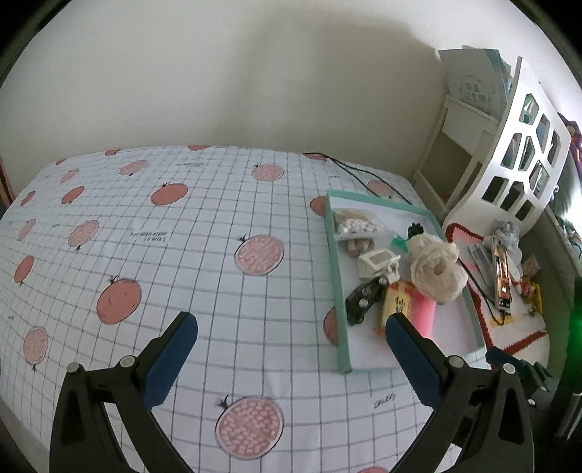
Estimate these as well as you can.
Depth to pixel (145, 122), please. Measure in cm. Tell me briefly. 48.8 cm from the camera.
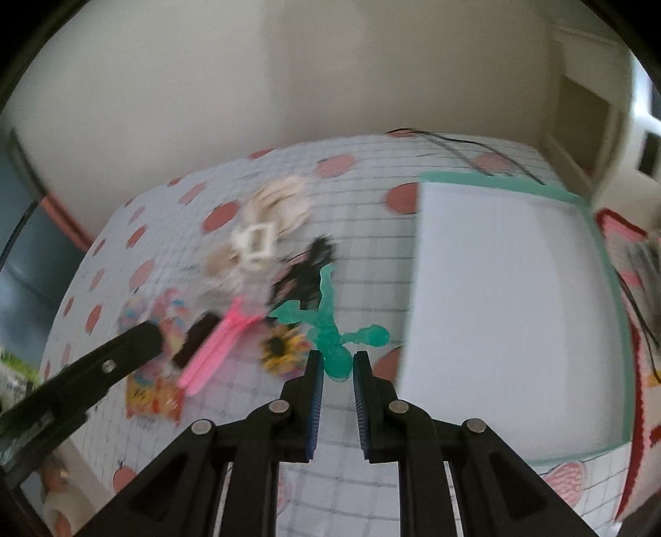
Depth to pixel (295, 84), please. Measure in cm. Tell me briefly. 40.3 cm from the camera.
